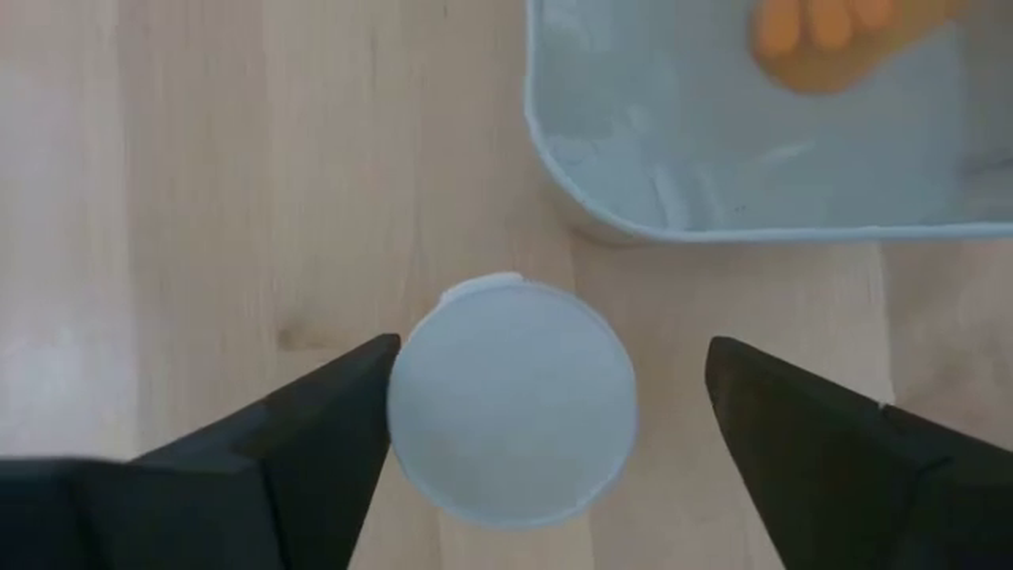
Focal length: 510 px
Operator: Let's figure out how wide the white cap is. Tell me briefly.
Robot: The white cap: about 1.7 inches.
